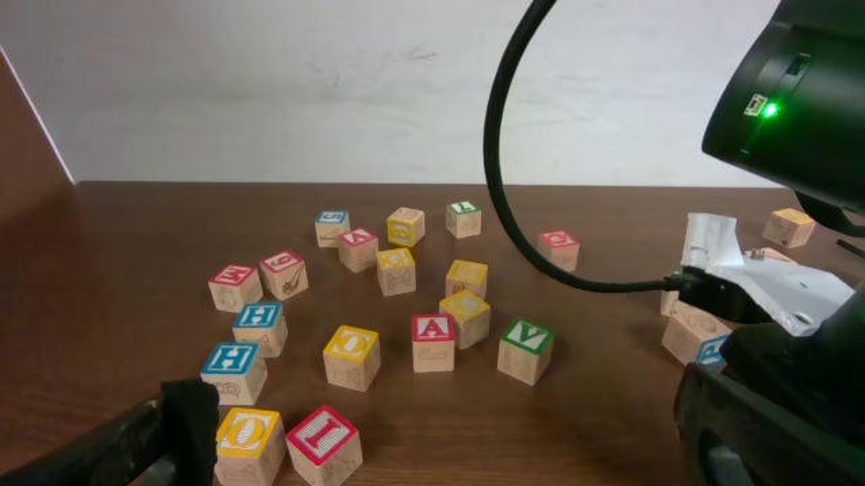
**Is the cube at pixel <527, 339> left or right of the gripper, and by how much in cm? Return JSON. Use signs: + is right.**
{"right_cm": 6.7}

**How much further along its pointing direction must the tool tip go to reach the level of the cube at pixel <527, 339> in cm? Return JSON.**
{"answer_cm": 17.6}

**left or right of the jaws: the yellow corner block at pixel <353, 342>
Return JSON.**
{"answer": "left"}

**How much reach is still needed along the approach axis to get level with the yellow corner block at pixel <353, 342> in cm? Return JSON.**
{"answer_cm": 17.5}

